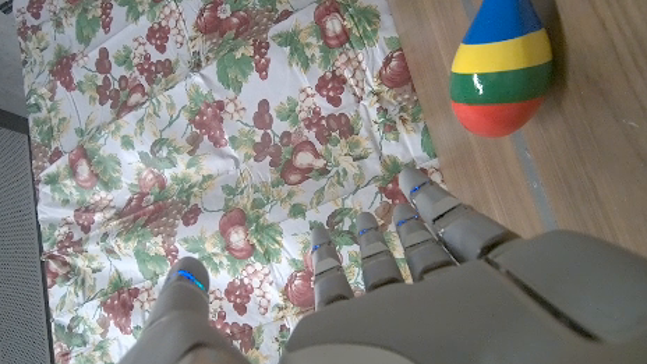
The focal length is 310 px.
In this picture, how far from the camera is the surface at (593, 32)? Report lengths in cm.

17.6 centimetres, roughly.

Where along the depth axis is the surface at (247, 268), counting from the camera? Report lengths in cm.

The camera is 56.1 centimetres from the surface at (247, 268).

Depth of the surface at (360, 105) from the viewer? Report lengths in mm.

603 millimetres from the camera.

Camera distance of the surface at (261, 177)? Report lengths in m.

0.601 metres or so.

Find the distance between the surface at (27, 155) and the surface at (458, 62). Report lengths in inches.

~70.6 inches

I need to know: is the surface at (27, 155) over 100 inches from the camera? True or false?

False

